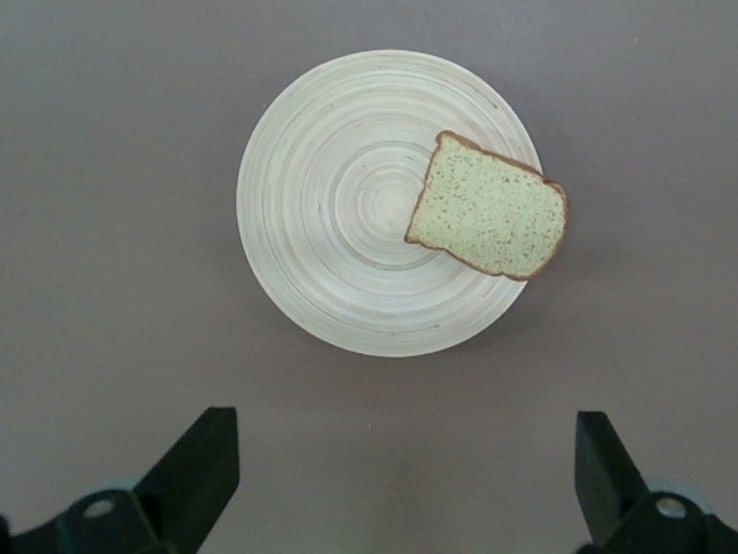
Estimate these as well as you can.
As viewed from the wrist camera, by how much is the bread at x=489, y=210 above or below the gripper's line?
0.025 metres up

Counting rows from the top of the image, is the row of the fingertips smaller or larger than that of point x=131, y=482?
smaller

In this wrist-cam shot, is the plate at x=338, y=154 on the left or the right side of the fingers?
left

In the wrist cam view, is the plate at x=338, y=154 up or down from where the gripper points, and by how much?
0.077 metres up

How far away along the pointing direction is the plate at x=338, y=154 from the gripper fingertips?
0.413 metres

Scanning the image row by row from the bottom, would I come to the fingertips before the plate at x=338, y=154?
yep

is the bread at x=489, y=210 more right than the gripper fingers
yep

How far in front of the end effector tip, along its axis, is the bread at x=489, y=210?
0.380 metres

